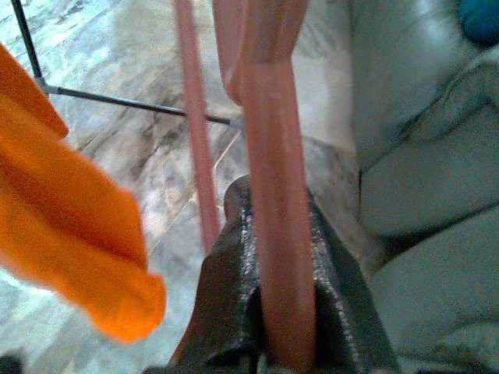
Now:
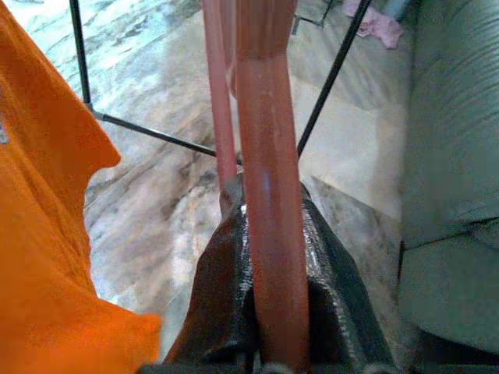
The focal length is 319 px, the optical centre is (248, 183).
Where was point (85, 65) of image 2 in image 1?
[30, 43]
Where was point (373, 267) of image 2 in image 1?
[337, 197]
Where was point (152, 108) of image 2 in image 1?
[106, 79]
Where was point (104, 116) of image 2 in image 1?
[60, 89]
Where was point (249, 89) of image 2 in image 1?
on the gripper
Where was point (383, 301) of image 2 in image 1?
[349, 225]
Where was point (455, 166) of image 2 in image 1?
[386, 76]
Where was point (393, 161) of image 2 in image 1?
[344, 102]
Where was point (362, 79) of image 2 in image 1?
[307, 31]
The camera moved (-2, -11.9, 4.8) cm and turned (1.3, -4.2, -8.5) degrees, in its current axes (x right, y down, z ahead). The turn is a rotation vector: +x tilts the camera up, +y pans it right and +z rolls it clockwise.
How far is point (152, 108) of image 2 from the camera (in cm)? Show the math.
Match in image 1: (106, 79)
Lens distortion: small
Corrected for the turn = (106, 79) rotated by (-1.3, 4.2, 8.5) degrees = (150, 72)
Shift in y = 72 − 108 = -36 px
Pixels from centre = 72 − 183 = -111 px
Depth = (focal length × move down − pixels from centre × move ahead) / shift = (319 × (-11.9) − (-111) × 4.8) / (-36) = (-3796.1 − (-532.8)) / (-36) = -3263.3 / (-36) = 90.6 cm
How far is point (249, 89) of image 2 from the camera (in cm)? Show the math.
Match in image 1: it moves with the camera, so can't triangulate
Estimated depth ≈ 5.8 cm
